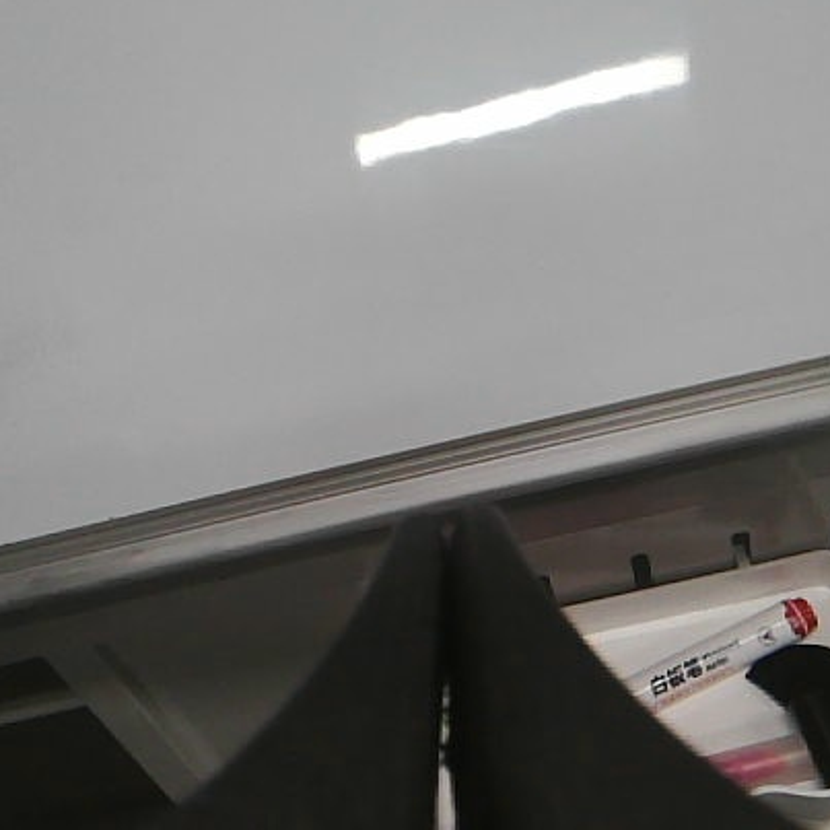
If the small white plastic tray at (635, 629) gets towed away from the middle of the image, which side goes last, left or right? left
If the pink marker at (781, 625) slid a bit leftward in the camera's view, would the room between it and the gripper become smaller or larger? smaller
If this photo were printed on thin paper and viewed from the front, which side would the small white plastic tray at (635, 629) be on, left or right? right
